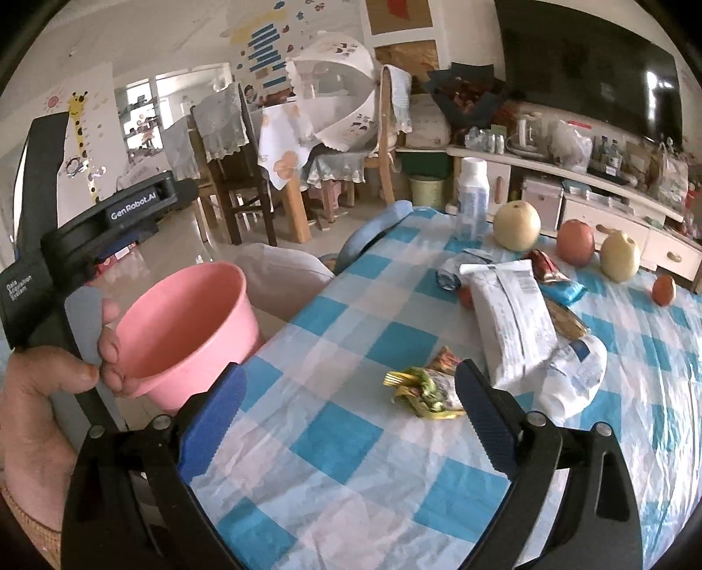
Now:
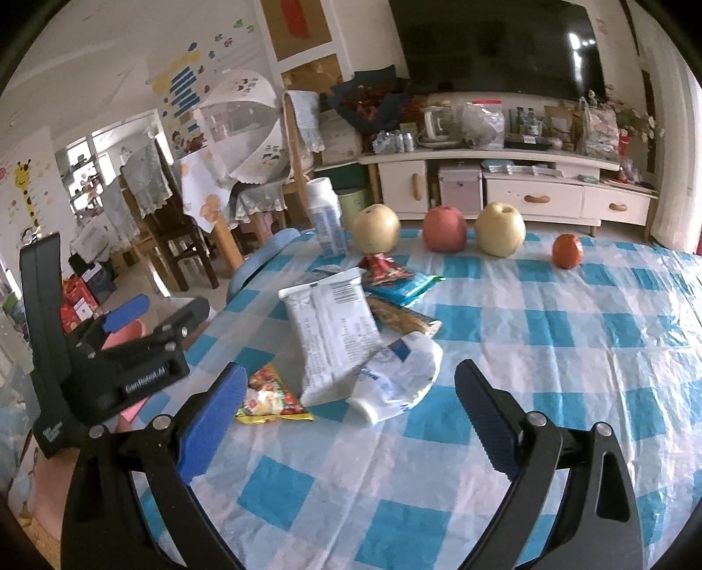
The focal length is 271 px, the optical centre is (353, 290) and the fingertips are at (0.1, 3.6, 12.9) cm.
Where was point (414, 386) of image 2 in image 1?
[589, 386]
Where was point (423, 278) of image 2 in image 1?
[577, 285]
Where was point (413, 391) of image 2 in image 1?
[588, 390]
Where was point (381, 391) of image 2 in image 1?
[571, 387]
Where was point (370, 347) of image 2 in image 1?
[552, 343]
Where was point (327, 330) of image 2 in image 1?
[520, 319]
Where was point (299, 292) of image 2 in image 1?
[483, 272]
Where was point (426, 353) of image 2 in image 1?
[600, 357]
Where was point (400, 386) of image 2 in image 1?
[581, 384]
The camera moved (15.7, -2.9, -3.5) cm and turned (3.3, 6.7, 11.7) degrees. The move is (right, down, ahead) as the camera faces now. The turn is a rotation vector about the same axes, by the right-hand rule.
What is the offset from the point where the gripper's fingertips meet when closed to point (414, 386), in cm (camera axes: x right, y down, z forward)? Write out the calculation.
Same point in image 1: (589, 386)
Lens distortion: too large to triangulate
Depth ≈ 22.0 cm
Right of the camera ≈ 5.3 cm
Down from the camera ≈ 8.4 cm
Offset = (right, down, depth) - fingertips = (5.3, 8.4, 22.0) - (0.1, 3.6, 12.9) = (5.2, 4.8, 9.1) cm
If I closed now, would that point be between the fingertips? no
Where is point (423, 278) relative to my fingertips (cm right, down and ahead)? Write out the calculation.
Same point in image 1: (577, 285)
Lens distortion: too large to triangulate
Depth ≈ 31.6 cm
Right of the camera ≈ 8.4 cm
Down from the camera ≈ -1.4 cm
Offset = (right, down, depth) - fingertips = (8.4, -1.4, 31.6) - (0.1, 3.6, 12.9) = (8.3, -5.0, 18.7) cm
If I closed now, would that point be between the fingertips? no
